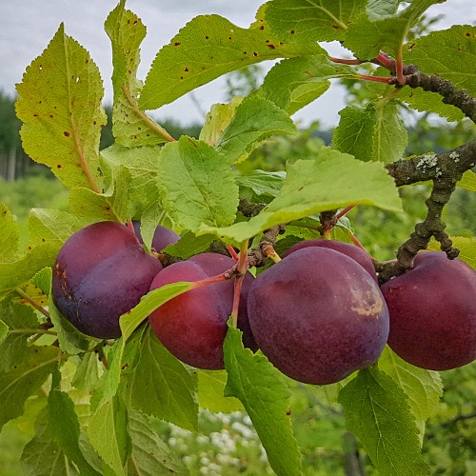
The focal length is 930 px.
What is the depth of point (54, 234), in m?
0.41
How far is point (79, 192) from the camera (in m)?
0.35
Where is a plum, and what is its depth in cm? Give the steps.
Position in the image: (318, 315)
Opposite edges: (255, 279), (381, 351)
Span in the image = sqrt((381 - 255)**2 + (351 - 279)**2) = 145 px
True span ~ 4.7 cm
Distance = focal length * true span / span in the image = 930 * 4.7 / 145 = 30.1 cm
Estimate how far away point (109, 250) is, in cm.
34.9
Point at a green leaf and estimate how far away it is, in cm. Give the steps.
Position in the image: (318, 193)
Opposite edges: (198, 233), (386, 172)
Span in the image = sqrt((386 - 198)**2 + (233 - 172)**2) = 198 px
True span ~ 5.8 cm
Distance = focal length * true span / span in the image = 930 * 5.8 / 198 = 27.2 cm
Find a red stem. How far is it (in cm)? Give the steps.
Position in the image: (239, 281)
Opposite edges: (233, 327), (245, 240)
Span in the image = sqrt((245 - 233)**2 + (327 - 240)**2) = 88 px
True span ~ 3.0 cm
Distance = focal length * true span / span in the image = 930 * 3.0 / 88 = 31.7 cm
